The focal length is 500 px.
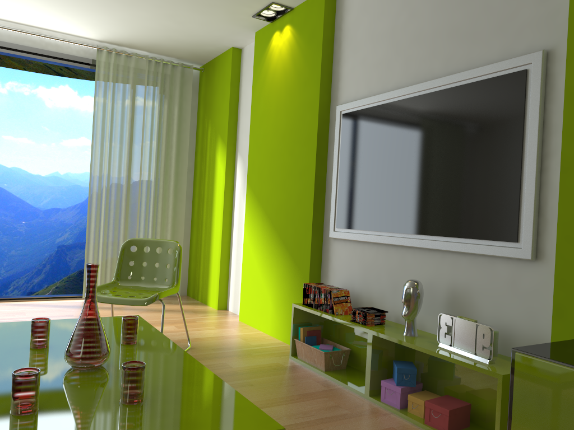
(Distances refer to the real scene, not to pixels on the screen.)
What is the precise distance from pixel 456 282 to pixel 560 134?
2.88ft

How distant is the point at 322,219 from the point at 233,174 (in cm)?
165

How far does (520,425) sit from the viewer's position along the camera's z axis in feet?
5.21

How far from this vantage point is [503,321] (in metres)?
2.34

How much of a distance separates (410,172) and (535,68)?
2.81 ft

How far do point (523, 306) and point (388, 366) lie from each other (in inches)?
32.8

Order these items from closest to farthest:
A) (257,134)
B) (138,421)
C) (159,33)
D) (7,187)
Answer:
1. (138,421)
2. (257,134)
3. (159,33)
4. (7,187)

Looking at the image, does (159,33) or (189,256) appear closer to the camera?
(159,33)

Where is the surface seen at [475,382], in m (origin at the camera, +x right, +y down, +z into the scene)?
(0.91, 0.82, 2.42)

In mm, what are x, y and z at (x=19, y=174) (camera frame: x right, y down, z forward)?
(-5531, -828, 10271)

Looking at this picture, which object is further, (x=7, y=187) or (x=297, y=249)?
(x=7, y=187)

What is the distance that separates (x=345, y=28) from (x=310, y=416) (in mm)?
2583

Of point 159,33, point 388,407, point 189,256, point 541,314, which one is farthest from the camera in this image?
point 189,256

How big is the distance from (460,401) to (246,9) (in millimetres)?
3270

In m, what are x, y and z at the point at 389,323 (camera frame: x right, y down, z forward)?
(0.60, 0.64, 2.92)

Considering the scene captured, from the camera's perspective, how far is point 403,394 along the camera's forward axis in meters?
2.54

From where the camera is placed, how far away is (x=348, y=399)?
2694mm

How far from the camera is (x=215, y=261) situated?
5055 millimetres

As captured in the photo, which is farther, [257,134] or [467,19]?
[257,134]

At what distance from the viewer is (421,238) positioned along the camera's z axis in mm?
2778

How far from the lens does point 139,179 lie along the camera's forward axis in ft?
17.3

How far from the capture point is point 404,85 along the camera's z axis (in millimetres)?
2989

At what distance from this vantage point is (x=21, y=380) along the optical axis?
1.45 meters
